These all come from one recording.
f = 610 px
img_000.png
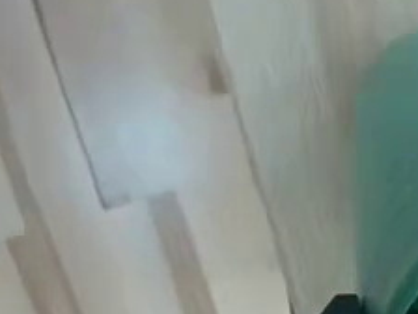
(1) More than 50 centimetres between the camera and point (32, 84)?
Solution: no
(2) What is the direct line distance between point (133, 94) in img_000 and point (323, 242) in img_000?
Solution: Roughly 18.2 centimetres in a straight line.
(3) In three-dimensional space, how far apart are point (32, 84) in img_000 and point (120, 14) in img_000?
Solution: Close to 6.2 centimetres.
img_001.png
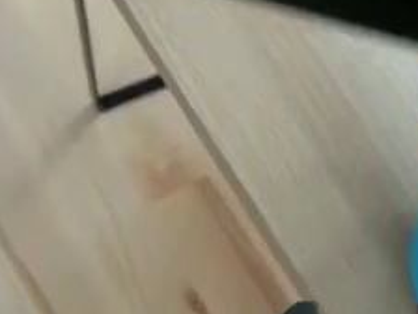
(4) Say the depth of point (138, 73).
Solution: 41.8 centimetres.
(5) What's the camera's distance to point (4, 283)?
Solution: Around 35.1 centimetres.
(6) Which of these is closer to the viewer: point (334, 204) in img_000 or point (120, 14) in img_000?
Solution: That's point (334, 204) in img_000.
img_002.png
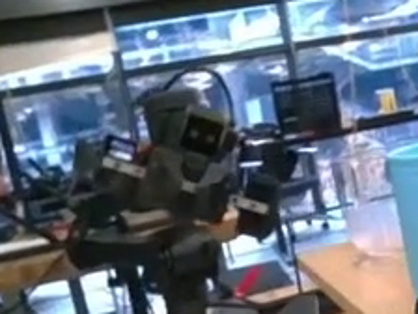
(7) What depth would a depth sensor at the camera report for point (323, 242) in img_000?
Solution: Its depth is about 20.8 centimetres.
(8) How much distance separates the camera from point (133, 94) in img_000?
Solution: 35.9 centimetres, roughly.
